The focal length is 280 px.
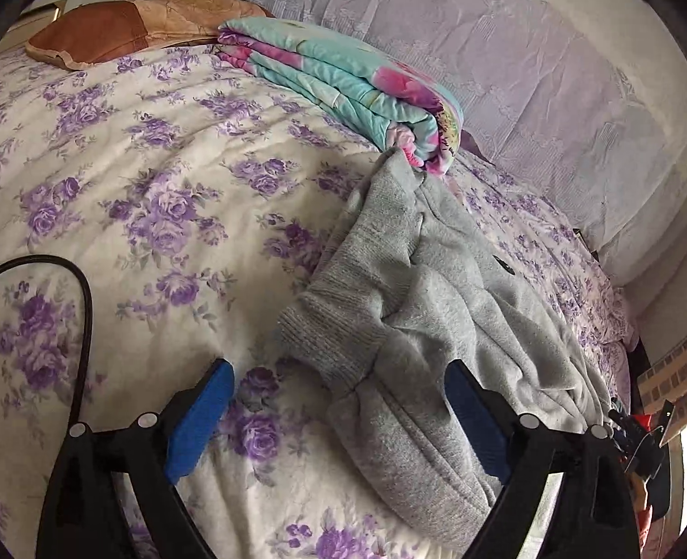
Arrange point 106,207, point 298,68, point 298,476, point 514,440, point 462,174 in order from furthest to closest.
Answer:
point 462,174 → point 298,68 → point 106,207 → point 298,476 → point 514,440

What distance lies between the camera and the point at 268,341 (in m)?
0.118

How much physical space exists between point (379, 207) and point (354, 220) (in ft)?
0.063

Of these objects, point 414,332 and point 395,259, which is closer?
point 414,332

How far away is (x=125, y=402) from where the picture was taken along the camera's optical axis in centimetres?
7.1

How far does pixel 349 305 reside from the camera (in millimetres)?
119

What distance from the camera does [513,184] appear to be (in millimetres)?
599

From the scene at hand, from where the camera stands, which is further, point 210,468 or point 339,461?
point 339,461

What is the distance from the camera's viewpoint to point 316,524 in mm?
75

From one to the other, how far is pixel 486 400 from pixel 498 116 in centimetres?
77.8

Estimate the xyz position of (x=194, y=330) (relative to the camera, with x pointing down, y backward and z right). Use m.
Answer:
(0.021, -0.103, -0.062)

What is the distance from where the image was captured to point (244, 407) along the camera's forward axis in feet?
0.311

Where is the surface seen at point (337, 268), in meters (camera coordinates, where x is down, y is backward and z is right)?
(-0.005, -0.138, -0.003)

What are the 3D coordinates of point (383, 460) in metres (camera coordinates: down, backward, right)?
(0.065, -0.086, 0.015)

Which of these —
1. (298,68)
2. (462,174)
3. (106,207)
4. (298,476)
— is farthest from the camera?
(462,174)

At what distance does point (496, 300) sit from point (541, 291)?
0.313 meters

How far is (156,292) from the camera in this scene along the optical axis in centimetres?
10.3

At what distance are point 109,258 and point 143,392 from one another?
0.213 ft

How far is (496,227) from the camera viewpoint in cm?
47.1

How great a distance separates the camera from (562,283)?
52.3 cm

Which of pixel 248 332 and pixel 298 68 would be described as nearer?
pixel 248 332

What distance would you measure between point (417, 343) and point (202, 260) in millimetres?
109

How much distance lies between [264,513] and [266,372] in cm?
5.9
